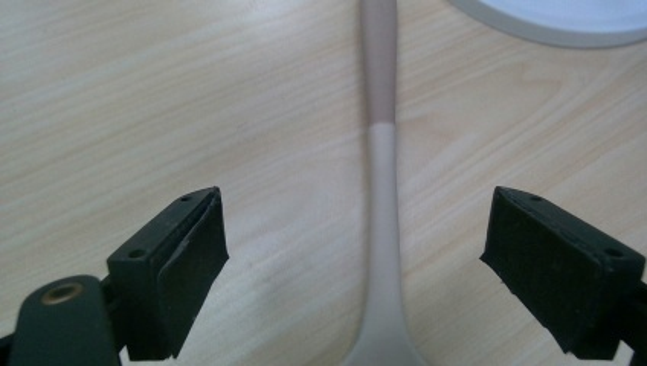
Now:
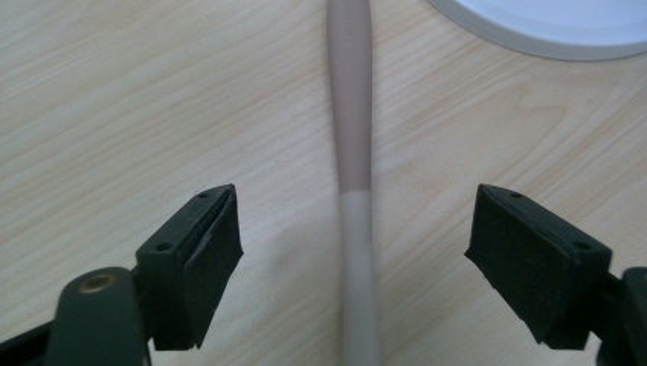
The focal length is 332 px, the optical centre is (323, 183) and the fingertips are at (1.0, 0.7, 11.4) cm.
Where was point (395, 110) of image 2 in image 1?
[415, 74]
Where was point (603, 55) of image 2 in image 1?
[592, 42]
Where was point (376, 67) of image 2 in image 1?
[399, 41]
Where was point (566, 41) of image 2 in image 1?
[560, 27]
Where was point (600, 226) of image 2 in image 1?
[594, 178]
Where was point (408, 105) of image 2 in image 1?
[425, 72]
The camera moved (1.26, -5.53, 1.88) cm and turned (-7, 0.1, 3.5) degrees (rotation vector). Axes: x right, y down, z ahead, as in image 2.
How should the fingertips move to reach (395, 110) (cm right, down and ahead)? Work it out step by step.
Same point in image 1: (415, 74)
Lens distortion: small
With the camera's turn undone = (415, 74) rotated by (7, -0.1, -3.5) degrees = (411, 21)
Parallax in y = 21 - 110 = -89 px
Pixels from centre = 21 - 183 = -162 px
Depth = (focal length × move down - pixels from centre × move ahead) / parallax = (332 × (-5.53) - (-162) × 1.88) / (-89) = (-1835.96 - (-304.56)) / (-89) = -1531.4 / (-89) = 17.2 cm
Right of the camera = (x - centre x) × depth / focal length = (395 - 323) × 17.2 / 332 = 3.7 cm
Down from the camera = (y - centre y) × depth / focal length = (110 - 183) × 17.2 / 332 = -3.8 cm
Offset = (right, down, depth) - fingertips = (3.7, -3.8, 17.2) - (1.0, 0.7, 11.4) = (2.7, -4.5, 5.8) cm
Between the fingers? no
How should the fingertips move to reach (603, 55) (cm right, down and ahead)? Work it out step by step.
Same point in image 1: (592, 42)
Lens distortion: small
With the camera's turn undone = (592, 42) rotated by (7, -0.1, -3.5) degrees = (598, -26)
Parallax in y = -26 - 55 = -81 px
Pixels from centre = -26 - 183 = -209 px
Depth = (focal length × move down - pixels from centre × move ahead) / parallax = (332 × (-5.53) - (-209) × 1.88) / (-81) = (-1835.96 - (-392.92)) / (-81) = -1443.04 / (-81) = 17.8 cm
Right of the camera = (x - centre x) × depth / focal length = (603 - 323) × 17.8 / 332 = 15.0 cm
Down from the camera = (y - centre y) × depth / focal length = (55 - 183) × 17.8 / 332 = -6.9 cm
Offset = (right, down, depth) - fingertips = (15.0, -6.9, 17.8) - (1.0, 0.7, 11.4) = (14.0, -7.6, 6.4) cm
Between the fingers? no
